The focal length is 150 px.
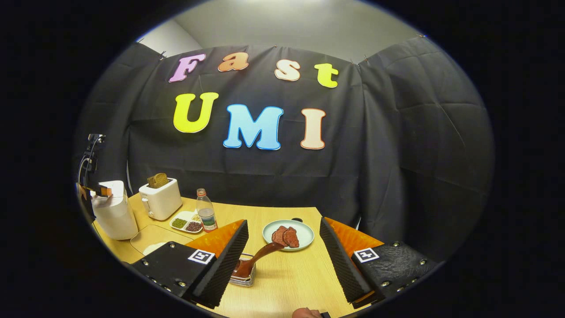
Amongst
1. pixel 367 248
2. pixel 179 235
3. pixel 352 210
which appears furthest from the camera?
pixel 352 210

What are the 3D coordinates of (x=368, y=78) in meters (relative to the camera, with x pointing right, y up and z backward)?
(0.705, 0.769, -0.808)

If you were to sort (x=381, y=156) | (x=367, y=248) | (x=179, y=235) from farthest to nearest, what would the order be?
(x=381, y=156), (x=179, y=235), (x=367, y=248)

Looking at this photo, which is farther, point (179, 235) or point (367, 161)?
point (367, 161)

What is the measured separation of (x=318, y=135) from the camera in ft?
3.005

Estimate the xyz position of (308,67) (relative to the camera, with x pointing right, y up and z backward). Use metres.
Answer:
(0.209, 0.849, -0.877)

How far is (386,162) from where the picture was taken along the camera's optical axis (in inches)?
26.57

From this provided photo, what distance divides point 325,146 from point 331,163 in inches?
5.62

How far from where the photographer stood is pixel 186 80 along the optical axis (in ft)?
2.342

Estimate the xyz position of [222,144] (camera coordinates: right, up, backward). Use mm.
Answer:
(-378, 123, -833)

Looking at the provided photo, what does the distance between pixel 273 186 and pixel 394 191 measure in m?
0.760

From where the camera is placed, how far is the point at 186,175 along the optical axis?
797 mm

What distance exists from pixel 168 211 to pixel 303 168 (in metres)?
0.849

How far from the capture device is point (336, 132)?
3.072 feet

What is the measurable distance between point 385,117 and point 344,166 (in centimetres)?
48.6

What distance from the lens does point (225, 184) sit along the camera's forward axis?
861 mm

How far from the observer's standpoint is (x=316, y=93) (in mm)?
900

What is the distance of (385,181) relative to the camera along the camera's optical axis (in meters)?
0.659

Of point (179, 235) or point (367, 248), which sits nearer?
point (367, 248)

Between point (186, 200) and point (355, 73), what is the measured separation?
5.595 ft

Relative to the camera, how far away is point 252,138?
33.88 inches

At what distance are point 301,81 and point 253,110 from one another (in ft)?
1.417
